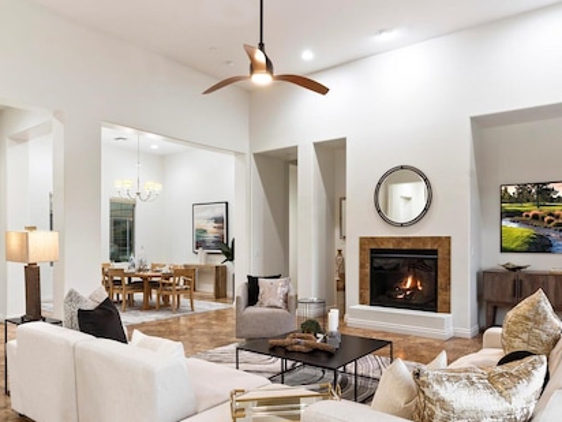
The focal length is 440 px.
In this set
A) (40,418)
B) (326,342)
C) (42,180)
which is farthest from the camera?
(42,180)

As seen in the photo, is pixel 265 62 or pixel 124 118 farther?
pixel 124 118

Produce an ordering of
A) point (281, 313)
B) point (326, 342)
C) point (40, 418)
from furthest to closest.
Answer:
1. point (281, 313)
2. point (326, 342)
3. point (40, 418)

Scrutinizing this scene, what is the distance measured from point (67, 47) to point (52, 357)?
3.98 metres

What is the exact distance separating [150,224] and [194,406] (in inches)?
352

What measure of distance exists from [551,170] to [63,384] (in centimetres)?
572

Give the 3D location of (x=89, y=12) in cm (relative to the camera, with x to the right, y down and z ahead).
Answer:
(-214, -220, 519)

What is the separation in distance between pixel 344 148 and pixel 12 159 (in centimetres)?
516

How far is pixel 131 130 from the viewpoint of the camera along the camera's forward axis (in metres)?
5.95

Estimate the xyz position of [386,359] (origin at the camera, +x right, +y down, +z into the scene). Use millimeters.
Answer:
(1091, 1534, 4368)

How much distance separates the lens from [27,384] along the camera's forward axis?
2.87 m

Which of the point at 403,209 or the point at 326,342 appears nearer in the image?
the point at 326,342

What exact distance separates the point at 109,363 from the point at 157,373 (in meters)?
0.36

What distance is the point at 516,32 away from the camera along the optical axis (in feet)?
16.9

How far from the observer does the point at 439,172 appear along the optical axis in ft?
18.6

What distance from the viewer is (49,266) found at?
28.3 feet

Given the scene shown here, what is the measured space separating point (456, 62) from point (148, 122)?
13.4ft

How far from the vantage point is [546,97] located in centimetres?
492

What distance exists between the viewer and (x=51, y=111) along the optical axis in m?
5.12

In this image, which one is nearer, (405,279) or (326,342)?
(326,342)

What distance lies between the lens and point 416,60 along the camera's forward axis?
591 cm

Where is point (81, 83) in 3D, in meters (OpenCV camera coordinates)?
(-2.34, -1.48, 5.39)

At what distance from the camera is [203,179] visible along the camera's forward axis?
10.1 metres
